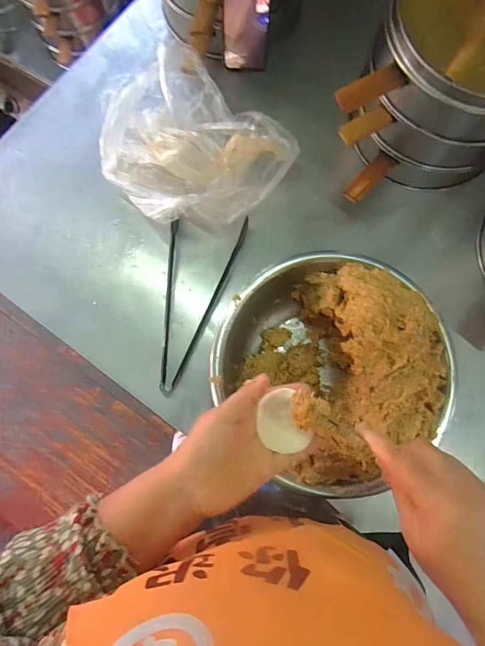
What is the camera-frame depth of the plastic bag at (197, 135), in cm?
55.3
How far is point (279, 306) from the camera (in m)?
0.407
